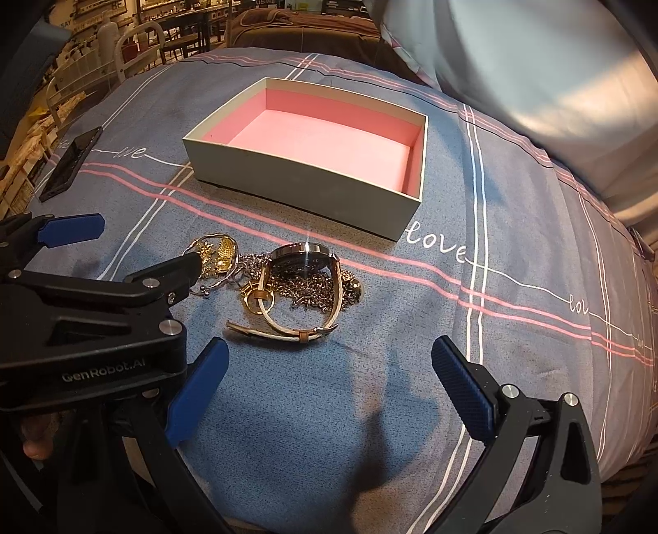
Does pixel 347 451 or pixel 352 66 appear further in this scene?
pixel 352 66

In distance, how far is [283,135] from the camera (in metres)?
0.252

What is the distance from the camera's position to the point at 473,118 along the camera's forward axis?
336 mm

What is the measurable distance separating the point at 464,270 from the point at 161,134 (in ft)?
1.266

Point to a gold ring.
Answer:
[257,300]

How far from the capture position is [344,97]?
0.238m

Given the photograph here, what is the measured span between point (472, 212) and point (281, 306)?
8.86 inches

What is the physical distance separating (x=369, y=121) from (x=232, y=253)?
0.212 m

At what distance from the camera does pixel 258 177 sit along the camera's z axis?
186 mm

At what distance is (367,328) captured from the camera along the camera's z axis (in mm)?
166

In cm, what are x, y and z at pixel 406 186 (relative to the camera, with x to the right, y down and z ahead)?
(7.5, -7.6, 22.8)

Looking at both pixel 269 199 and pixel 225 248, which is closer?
pixel 225 248

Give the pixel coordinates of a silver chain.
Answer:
(306, 290)

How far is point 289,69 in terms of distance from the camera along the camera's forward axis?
333mm

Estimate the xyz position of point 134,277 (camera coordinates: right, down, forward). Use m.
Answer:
(-0.073, 0.004, 0.074)

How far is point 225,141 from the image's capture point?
0.758 ft

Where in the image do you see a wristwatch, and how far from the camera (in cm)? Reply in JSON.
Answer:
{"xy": [306, 259], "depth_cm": 15.7}

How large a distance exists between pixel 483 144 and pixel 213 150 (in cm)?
37.0

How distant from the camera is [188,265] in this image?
110mm

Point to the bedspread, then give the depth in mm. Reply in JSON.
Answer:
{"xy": [514, 230], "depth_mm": 242}
